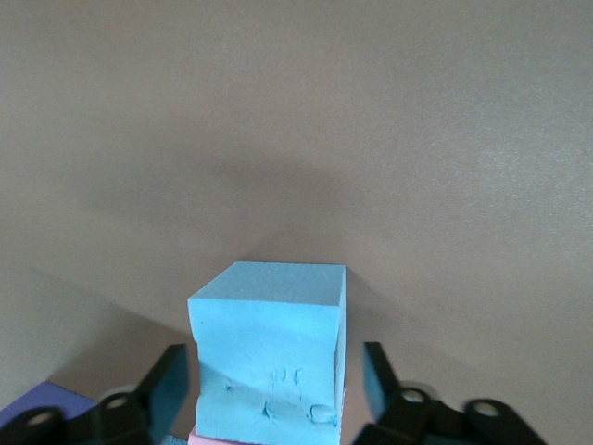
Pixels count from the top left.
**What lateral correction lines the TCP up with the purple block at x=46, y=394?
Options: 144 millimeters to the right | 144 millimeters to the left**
144 millimeters to the left

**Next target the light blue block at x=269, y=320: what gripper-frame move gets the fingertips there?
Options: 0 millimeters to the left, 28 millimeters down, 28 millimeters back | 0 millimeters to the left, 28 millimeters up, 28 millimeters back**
0 millimeters to the left, 28 millimeters up, 28 millimeters back

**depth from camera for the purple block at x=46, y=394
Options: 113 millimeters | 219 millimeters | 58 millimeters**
219 millimeters

